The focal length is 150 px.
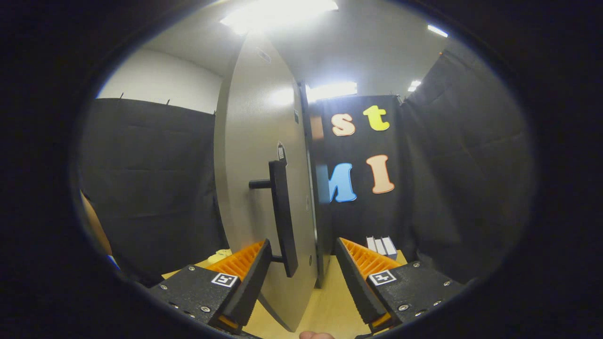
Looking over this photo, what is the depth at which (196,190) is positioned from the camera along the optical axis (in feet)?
3.430

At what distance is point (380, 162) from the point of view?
0.978 metres

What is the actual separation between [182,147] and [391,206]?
173.1 centimetres

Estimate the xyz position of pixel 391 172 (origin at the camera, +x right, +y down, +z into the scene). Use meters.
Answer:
(0.599, 0.009, 0.946)

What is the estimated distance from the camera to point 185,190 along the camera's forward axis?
952 millimetres

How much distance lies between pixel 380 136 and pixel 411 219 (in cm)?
72.7

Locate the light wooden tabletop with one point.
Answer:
(330, 301)

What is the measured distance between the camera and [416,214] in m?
0.795

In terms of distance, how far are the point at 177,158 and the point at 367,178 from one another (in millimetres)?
1498

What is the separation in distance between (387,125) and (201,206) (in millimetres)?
1706

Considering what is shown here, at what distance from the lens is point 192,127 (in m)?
1.038

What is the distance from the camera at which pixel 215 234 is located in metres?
1.090

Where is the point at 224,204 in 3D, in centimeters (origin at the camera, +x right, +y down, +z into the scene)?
(-7.3, 3.4, 11.9)

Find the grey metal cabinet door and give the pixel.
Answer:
(249, 141)

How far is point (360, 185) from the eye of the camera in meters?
1.002

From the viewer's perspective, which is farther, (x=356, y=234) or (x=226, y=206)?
(x=356, y=234)

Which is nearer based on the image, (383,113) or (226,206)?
(226,206)

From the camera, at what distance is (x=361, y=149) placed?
1028 mm

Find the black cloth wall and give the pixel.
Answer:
(461, 179)
